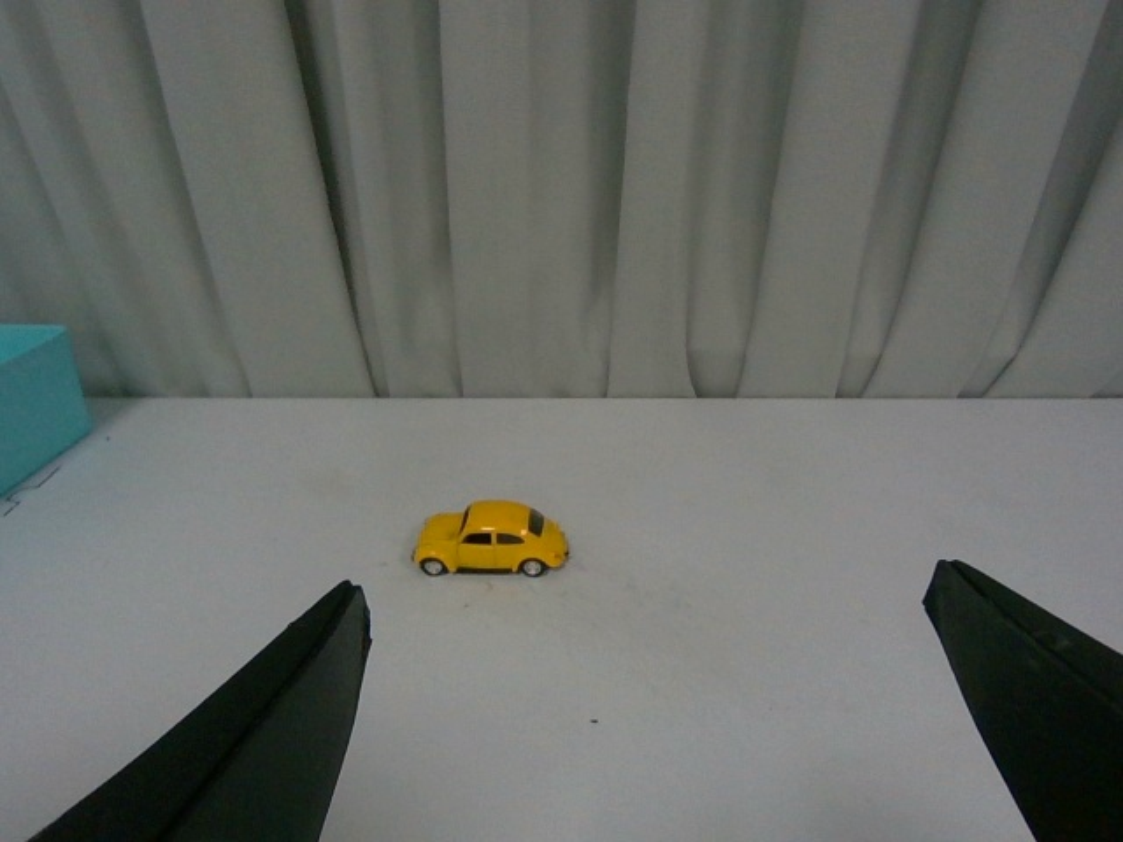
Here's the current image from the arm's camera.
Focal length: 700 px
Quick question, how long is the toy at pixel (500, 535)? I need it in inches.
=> 3.9 inches.
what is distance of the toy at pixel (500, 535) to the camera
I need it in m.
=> 0.458 metres.
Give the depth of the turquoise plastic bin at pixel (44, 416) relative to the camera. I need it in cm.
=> 59.4 centimetres.
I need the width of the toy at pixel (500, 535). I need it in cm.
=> 4.7 centimetres.
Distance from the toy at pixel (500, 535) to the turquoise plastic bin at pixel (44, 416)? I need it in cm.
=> 43.4 centimetres.
